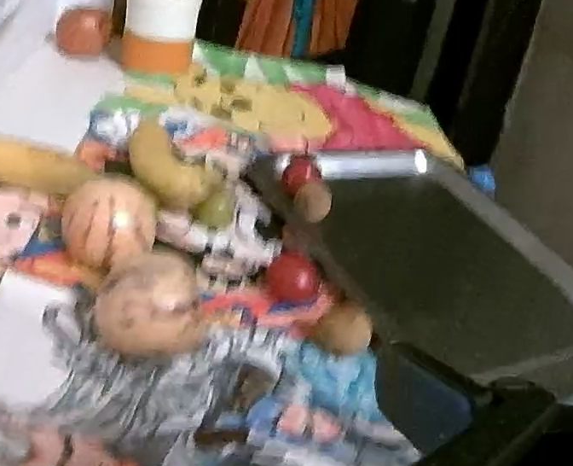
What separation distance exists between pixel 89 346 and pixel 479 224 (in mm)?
352

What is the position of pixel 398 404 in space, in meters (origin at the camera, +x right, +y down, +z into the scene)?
(0.024, 0.036, 0.128)

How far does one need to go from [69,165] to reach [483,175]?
1.285 feet

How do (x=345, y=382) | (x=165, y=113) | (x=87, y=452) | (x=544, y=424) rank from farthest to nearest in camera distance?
1. (x=165, y=113)
2. (x=345, y=382)
3. (x=87, y=452)
4. (x=544, y=424)

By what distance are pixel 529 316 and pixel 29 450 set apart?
330 millimetres

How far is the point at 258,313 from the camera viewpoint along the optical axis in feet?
1.149

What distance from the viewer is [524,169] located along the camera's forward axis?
1684 mm

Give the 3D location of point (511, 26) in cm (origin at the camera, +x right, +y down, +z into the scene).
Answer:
(92.4, -79.4, 233.1)

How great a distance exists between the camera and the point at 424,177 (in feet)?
1.877

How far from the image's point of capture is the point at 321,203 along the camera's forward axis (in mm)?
458

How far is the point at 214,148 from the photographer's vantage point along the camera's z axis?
534mm

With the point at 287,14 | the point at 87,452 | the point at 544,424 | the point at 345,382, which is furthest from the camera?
the point at 287,14

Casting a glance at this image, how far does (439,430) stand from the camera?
113 mm

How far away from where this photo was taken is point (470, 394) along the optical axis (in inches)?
4.24

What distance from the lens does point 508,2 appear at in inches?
91.82

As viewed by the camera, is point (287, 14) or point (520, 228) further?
point (287, 14)

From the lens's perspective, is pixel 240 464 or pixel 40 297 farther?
pixel 40 297

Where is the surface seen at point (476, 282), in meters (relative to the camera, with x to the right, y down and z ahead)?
(0.136, 0.036, 0.438)

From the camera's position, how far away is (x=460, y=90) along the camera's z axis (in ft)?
8.542

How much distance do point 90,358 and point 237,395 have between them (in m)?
0.069

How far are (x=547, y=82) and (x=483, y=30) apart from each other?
3.035 ft

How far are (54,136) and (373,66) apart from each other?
179.0 centimetres

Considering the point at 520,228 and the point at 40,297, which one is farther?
the point at 520,228
